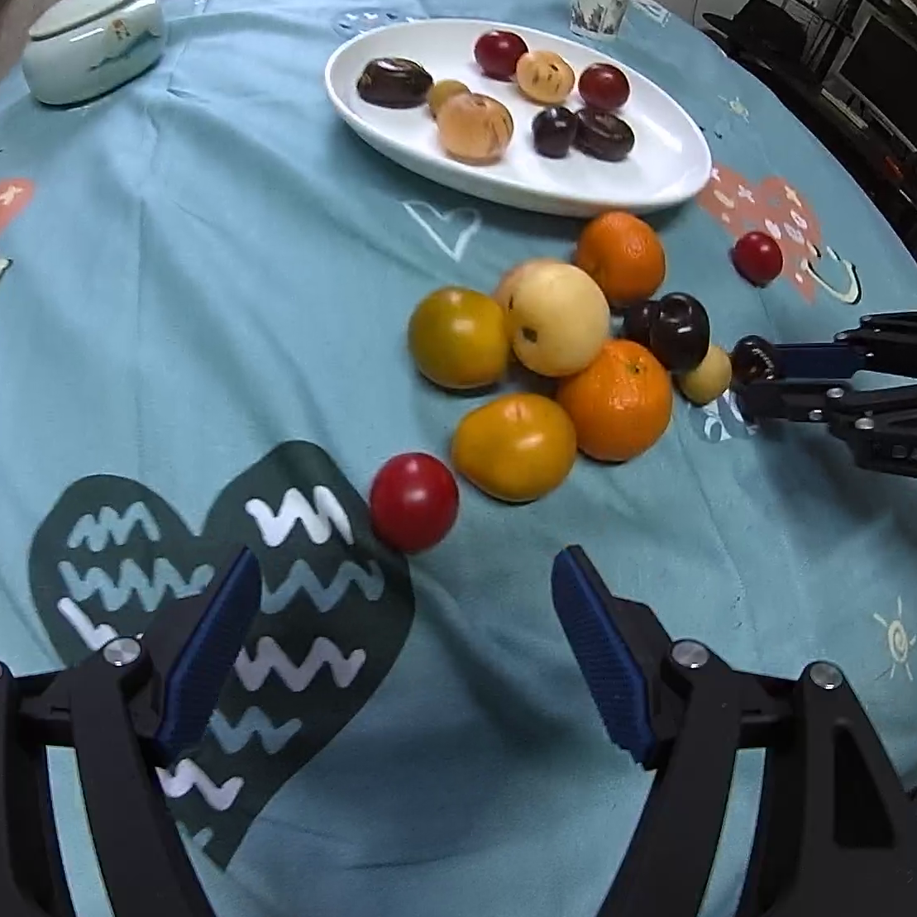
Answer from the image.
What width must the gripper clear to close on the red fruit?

2.9 centimetres.

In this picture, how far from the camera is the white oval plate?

27.3 centimetres.

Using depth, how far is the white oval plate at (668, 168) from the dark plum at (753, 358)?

15.9 centimetres.

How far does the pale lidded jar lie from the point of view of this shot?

26.0 centimetres.

